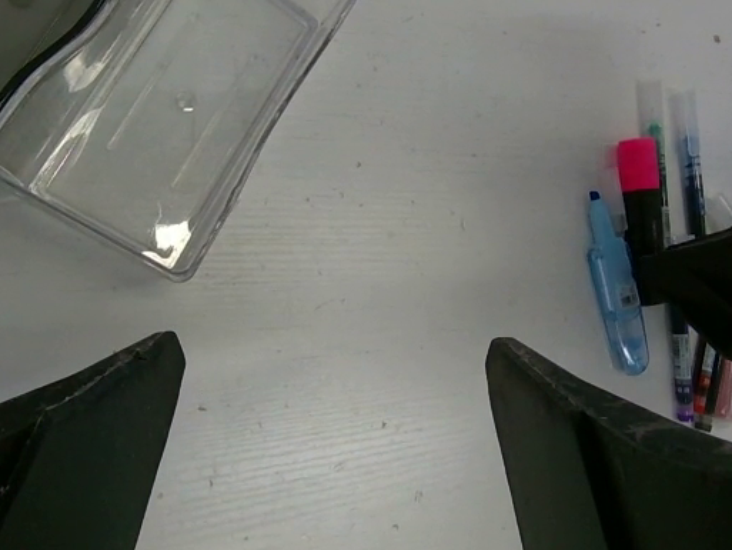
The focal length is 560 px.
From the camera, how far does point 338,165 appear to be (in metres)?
0.294

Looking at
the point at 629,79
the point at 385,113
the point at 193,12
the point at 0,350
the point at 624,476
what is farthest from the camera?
the point at 629,79

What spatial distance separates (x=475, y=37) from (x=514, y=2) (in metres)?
0.038

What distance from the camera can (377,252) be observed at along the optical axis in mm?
299

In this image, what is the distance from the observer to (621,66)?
1.210 feet

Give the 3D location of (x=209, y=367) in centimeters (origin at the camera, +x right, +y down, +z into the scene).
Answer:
(-7.5, 4.4, 26.5)

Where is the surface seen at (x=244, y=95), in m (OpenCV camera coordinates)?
(-0.060, -0.089, 0.276)

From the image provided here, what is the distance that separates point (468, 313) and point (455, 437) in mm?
70

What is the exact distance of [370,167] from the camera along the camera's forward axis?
0.300 meters

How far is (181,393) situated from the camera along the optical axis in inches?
10.22

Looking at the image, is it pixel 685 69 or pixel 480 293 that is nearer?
pixel 480 293

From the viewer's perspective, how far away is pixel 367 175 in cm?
29.9

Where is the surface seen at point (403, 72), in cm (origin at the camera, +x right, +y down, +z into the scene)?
(2.0, -11.1, 31.0)

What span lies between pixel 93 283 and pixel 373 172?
149 mm

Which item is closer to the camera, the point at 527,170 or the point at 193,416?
the point at 193,416

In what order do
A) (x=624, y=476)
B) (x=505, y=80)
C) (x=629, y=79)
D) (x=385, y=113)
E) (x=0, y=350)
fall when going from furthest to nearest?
(x=629, y=79)
(x=505, y=80)
(x=385, y=113)
(x=0, y=350)
(x=624, y=476)

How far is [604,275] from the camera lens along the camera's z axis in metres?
0.342

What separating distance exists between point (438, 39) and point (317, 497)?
0.844ft

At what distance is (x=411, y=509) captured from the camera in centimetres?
30.0

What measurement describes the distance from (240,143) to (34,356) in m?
0.134

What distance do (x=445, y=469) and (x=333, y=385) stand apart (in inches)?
3.24

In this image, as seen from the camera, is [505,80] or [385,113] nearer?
[385,113]

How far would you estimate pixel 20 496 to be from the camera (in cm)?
7.8
